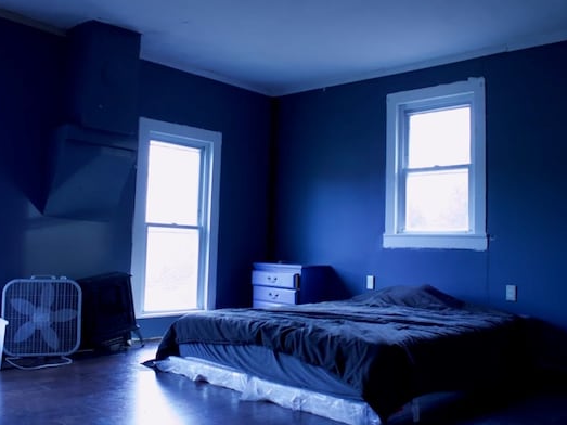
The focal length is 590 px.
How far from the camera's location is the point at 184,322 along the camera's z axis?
3.93 metres

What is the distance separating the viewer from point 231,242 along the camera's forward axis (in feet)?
19.0

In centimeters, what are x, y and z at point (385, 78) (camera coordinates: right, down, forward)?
(94, -123, 543)

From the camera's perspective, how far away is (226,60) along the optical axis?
207 inches

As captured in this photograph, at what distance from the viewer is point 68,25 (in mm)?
4477

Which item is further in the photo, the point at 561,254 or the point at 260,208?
the point at 260,208

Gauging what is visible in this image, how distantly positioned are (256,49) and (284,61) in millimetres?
400

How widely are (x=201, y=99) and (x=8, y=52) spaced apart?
1798 millimetres

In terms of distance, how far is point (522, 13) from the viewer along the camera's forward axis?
161 inches

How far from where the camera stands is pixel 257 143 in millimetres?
6139

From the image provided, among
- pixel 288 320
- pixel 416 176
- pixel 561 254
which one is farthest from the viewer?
pixel 416 176

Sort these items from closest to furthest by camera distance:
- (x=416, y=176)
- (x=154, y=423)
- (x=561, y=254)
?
(x=154, y=423), (x=561, y=254), (x=416, y=176)

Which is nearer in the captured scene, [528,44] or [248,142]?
[528,44]

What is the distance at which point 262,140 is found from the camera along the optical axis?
20.4 ft

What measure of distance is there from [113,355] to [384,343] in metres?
2.34

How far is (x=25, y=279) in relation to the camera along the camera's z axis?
4.28 meters

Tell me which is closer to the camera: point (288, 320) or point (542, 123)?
point (288, 320)

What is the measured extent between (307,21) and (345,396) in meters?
2.67

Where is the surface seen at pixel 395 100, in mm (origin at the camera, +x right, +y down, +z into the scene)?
(1004, -1010, 5314)

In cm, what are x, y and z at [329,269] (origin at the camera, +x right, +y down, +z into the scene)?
(44, 55, 568)

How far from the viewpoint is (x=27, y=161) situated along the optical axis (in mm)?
4361

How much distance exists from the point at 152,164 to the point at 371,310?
2.32 metres

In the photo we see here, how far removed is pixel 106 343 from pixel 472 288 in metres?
2.89
